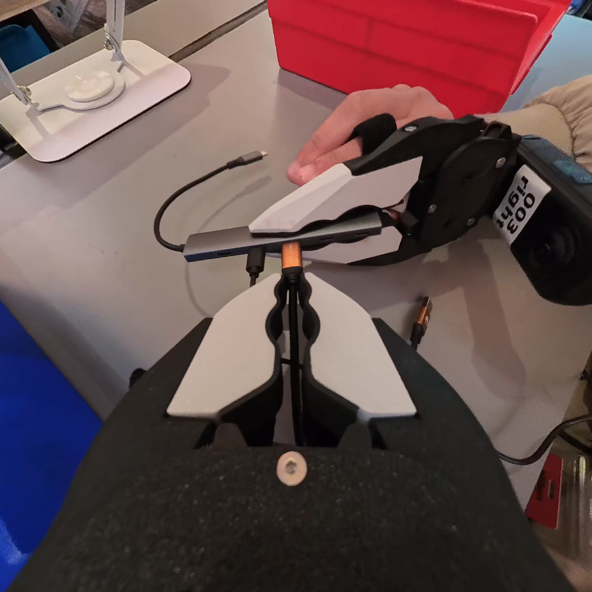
Query: Say which is nearer to the lens: point (578, 457) or point (7, 468).
Result: point (7, 468)
Query: What is the distance between the camera and the grey hub near (289, 239) in centimeters? Just the number.
Result: 14.7
Query: Depth to the white stand near (96, 96), please. Measure in centimeters. Just the number.
Result: 31.8
Query: How far does the camera sit from the grey table near (112, 256) in centimeters? Just the number.
Result: 24.1
